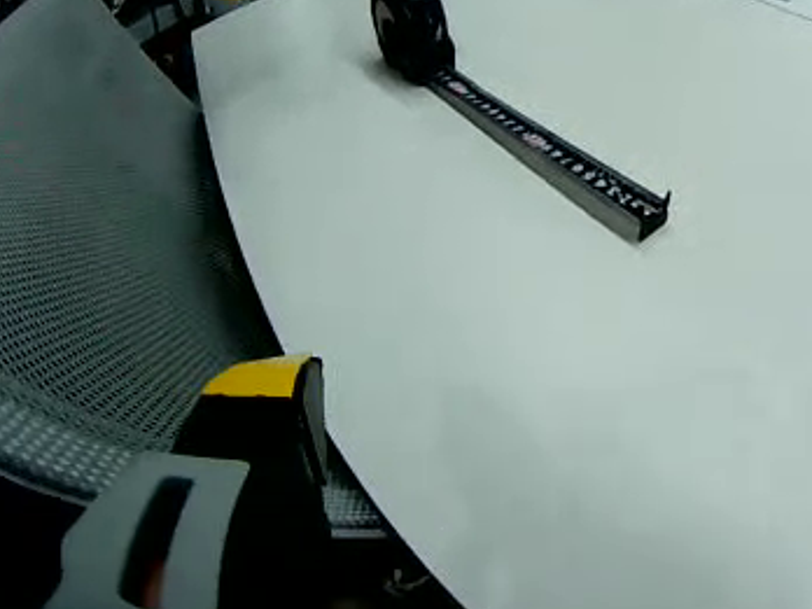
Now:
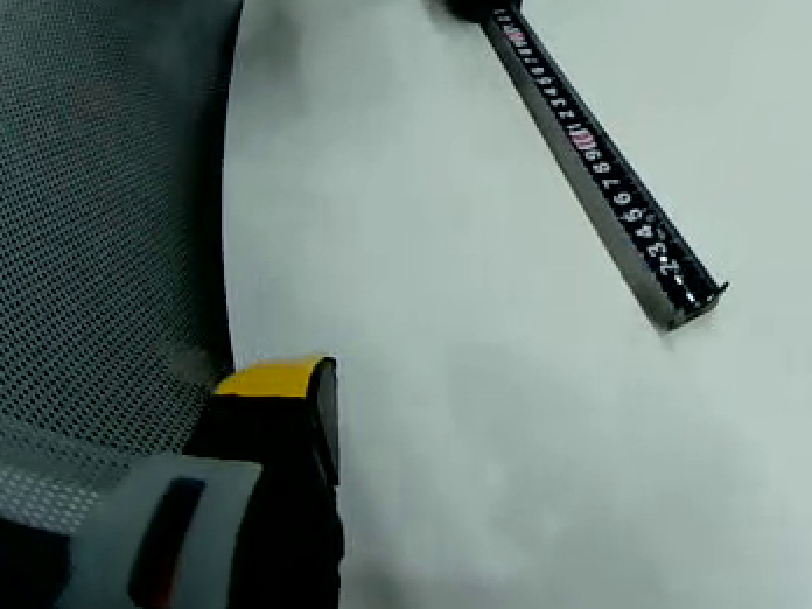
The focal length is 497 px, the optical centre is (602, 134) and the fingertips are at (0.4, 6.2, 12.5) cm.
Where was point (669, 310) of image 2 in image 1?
[634, 229]
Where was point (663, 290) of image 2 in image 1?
[629, 216]
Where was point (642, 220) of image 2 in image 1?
[596, 177]
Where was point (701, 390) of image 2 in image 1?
[670, 286]
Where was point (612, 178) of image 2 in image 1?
[566, 158]
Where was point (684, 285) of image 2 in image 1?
[640, 207]
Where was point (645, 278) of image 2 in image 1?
[610, 212]
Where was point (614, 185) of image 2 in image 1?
[569, 161]
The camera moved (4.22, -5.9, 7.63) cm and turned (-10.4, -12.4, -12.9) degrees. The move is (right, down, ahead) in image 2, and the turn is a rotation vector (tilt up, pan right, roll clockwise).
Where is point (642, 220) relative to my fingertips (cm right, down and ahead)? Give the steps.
Same point in image 1: (596, 177)
Lens distortion: small
Without the rotation = (596, 177) rotated by (10.4, 12.4, 12.9) degrees = (705, 97)
Parallax in y = 97 - 220 = -123 px
Pixels from centre = 97 - 134 = -37 px
Depth = (focal length × move down - pixels from centre × move ahead) / parallax = (497 × (-5.9) - (-37) × 7.63) / (-123) = (-2932.3 - (-282.31)) / (-123) = -2649.99 / (-123) = 21.5 cm
Right of the camera = (x - centre x) × depth / focal length = (642 - 602) × 21.5 / 497 = 1.7 cm
Down from the camera = (y - centre y) × depth / focal length = (220 - 134) × 21.5 / 497 = 3.7 cm
Offset = (right, down, depth) - fingertips = (1.7, 3.7, 21.5) - (0.4, 6.2, 12.5) = (1.3, -2.5, 9.0) cm
Between the fingers? no
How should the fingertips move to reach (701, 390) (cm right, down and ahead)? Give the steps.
Same point in image 1: (670, 286)
Lens distortion: too large to triangulate
Depth ≈ 17.7 cm
Right of the camera ≈ 3.9 cm
Down from the camera ≈ 10.3 cm
Offset = (right, down, depth) - fingertips = (3.9, 10.3, 17.7) - (0.4, 6.2, 12.5) = (3.5, 4.1, 5.2) cm
Between the fingers? no
